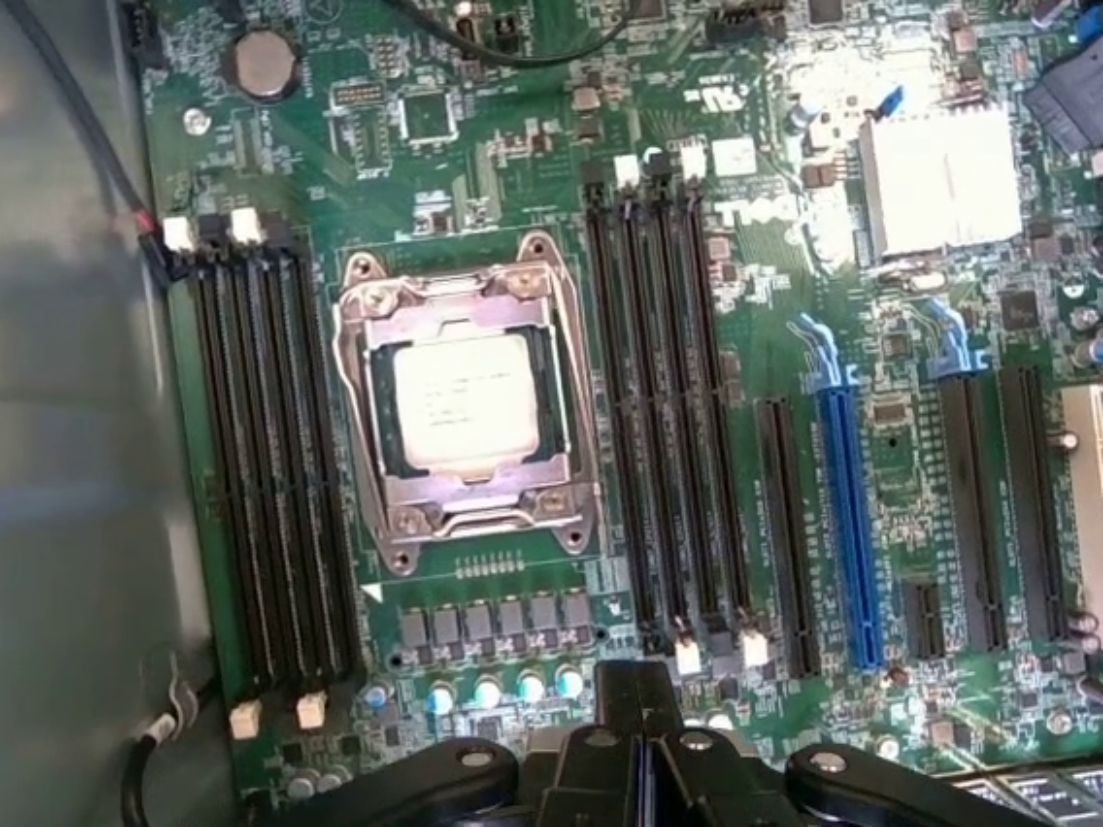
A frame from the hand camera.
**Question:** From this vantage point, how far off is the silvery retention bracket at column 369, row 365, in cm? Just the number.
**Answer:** 24

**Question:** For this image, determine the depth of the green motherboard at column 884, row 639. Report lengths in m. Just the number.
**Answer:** 0.25

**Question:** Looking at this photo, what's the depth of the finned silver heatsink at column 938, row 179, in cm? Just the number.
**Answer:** 24

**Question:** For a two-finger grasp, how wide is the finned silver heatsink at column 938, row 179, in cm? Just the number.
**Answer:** 5

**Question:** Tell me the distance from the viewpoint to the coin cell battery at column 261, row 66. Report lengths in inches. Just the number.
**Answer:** 9

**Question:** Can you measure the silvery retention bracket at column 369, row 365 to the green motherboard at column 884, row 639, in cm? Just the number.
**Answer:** 19

